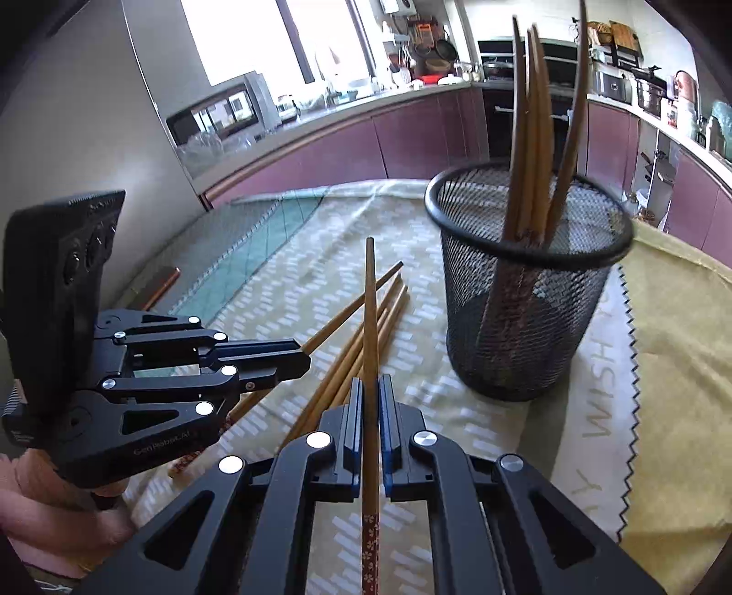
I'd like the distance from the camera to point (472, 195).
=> 0.123 m
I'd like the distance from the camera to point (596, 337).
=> 0.138 m
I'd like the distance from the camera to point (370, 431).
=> 0.105 m
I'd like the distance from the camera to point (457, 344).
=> 0.143 m
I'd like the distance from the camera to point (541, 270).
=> 0.072 m
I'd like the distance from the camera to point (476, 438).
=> 0.126 m
